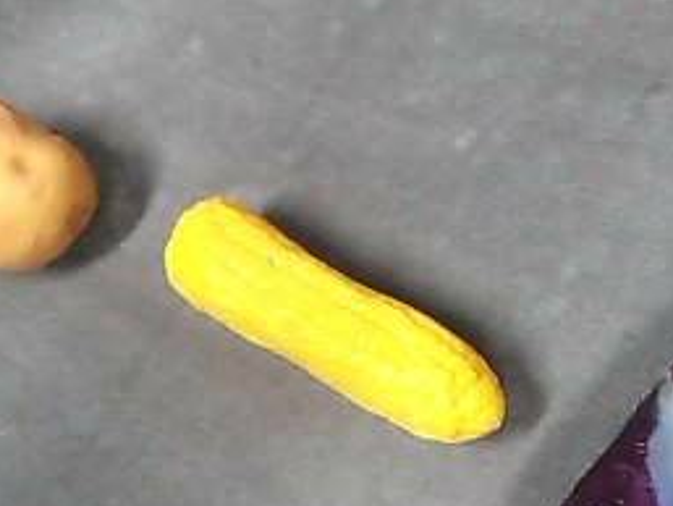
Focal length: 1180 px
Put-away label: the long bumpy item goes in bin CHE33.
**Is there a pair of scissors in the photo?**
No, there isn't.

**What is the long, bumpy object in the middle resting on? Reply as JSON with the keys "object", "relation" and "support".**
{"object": "long bumpy object", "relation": "on", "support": "grey surface"}

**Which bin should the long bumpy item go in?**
Bin CHE33

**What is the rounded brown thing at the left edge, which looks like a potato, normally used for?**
Cooking and eating

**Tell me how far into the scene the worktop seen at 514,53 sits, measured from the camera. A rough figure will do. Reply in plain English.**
From the lens, the worktop seen at 514,53 is about 43 cm away.

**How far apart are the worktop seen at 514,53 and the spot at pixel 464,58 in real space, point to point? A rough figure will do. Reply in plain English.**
The worktop seen at 514,53 and the spot at pixel 464,58 are 2 cm apart.

